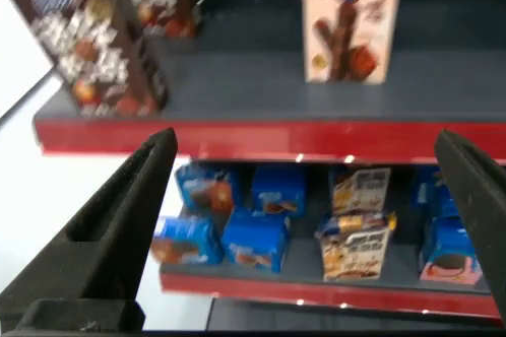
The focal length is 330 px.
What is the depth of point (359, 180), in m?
0.63
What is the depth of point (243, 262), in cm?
65.1
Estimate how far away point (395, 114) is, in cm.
32.5
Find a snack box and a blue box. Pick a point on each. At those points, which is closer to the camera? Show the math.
Snack box: pixel (277, 190), depth ≈ 69.0 cm
Blue box: pixel (185, 244), depth ≈ 62.6 cm
Depths: 62.6 < 69.0
Closer: blue box
